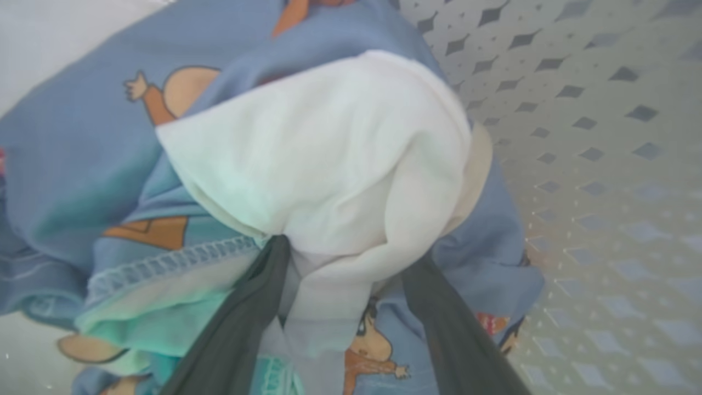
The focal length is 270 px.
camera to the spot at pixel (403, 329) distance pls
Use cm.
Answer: Depth: 10.2 cm.
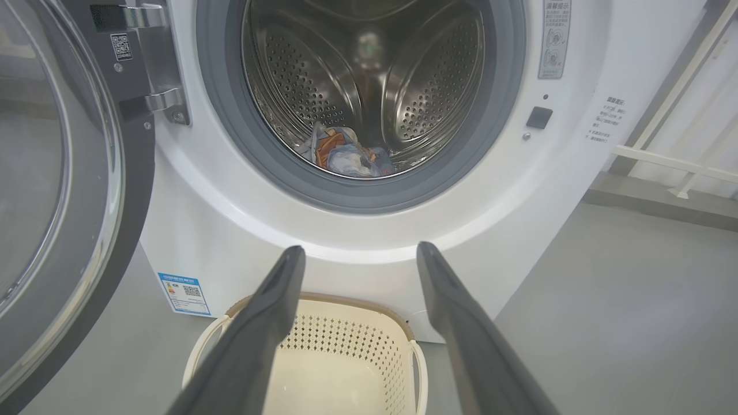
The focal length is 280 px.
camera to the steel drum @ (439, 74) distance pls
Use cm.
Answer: Depth: 53.5 cm.
